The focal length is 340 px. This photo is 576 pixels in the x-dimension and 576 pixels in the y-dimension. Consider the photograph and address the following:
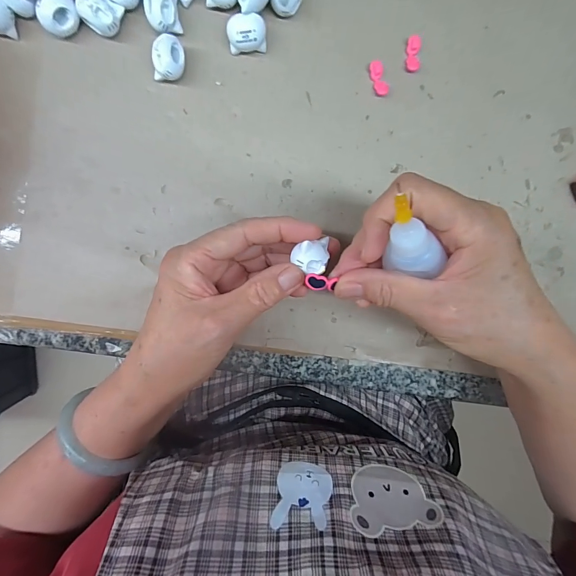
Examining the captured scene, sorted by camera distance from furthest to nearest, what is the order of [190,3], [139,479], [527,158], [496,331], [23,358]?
[23,358] > [527,158] > [190,3] > [139,479] > [496,331]

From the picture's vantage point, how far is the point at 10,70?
0.235 metres

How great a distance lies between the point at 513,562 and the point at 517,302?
0.144 metres

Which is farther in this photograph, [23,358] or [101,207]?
[23,358]

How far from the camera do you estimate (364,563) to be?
0.525 ft

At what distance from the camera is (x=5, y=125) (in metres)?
0.236

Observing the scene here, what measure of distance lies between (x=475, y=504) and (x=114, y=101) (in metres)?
0.361

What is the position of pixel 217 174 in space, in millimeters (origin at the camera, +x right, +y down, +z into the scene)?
(-51, -83, 244)

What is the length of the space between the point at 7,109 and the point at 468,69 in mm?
332

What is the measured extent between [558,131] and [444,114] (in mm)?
91

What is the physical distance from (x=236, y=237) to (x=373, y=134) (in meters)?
0.136

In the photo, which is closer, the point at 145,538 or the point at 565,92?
the point at 145,538

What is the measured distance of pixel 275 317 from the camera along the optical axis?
25.8 centimetres

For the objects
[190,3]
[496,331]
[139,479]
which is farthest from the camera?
[190,3]

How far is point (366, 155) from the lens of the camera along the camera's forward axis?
246 millimetres

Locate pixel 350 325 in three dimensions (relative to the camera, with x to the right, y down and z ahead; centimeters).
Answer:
(4.9, 2.9, 26.2)

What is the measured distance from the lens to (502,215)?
156 millimetres

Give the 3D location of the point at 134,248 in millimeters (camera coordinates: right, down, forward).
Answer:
(-113, -29, 247)

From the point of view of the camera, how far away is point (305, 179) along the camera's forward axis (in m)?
0.247

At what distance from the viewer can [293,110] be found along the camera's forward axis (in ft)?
0.797

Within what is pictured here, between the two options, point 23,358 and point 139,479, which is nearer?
point 139,479

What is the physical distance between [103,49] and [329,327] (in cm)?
25.7

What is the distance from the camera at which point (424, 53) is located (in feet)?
0.790
